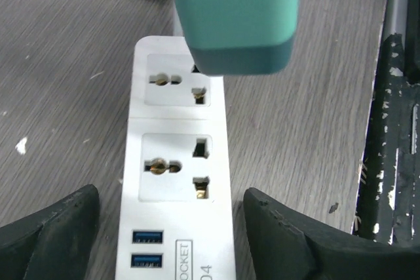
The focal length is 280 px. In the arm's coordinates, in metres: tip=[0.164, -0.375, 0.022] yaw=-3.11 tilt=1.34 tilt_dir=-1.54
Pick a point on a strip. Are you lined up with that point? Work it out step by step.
Strip: at (176, 203)
Spot straight below the gripper: (170, 193)
Gap right in the image: about 0.003 m
Gap up in the image: about -0.012 m
Image right, in the arm's axes = (cos(yaw), sin(yaw)) = (cos(-3.11), sin(-3.11)) = (-1.000, -0.032)
Image up, in the arm's axes = (-sin(yaw), cos(yaw)) = (0.032, -1.000)
Move = gap right * image right + gap up * image up = 0.003 * (-1.000, -0.032) + (-0.012) * (0.032, -1.000) = (-0.003, 0.012) m
Target = tip + move = (0.164, -0.375) + (-0.003, 0.012) = (0.161, -0.363) m
Length of the move = sqrt((-0.003)^2 + 0.012^2) = 0.012 m
Lined up (within 0.02 m)? 0.012 < 0.02, so yes
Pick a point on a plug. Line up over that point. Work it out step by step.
Plug: at (235, 33)
Spot straight below the gripper: (170, 193)
Gap right in the image: about 0.014 m
Gap up in the image: about 0.000 m
Image right, in the arm's axes = (cos(yaw), sin(yaw)) = (cos(-3.11), sin(-3.11)) = (-1.000, -0.032)
Image up, in the arm's axes = (-sin(yaw), cos(yaw)) = (0.032, -1.000)
Move = gap right * image right + gap up * image up = 0.014 * (-1.000, -0.032) + 0.000 * (0.032, -1.000) = (-0.014, 0.000) m
Target = tip + move = (0.164, -0.375) + (-0.014, 0.000) = (0.150, -0.375) m
Length of the move = sqrt((-0.014)^2 + 0.000^2) = 0.014 m
Lined up to begin with (within 0.02 m)? 0.014 < 0.02, so yes
